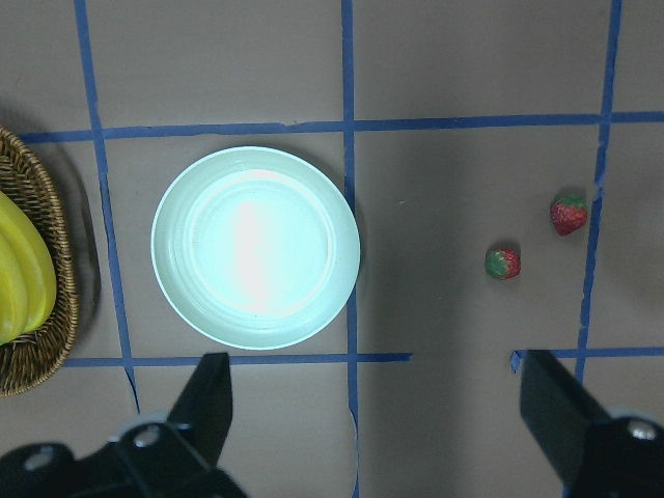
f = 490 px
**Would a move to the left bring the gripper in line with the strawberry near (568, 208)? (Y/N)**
N.

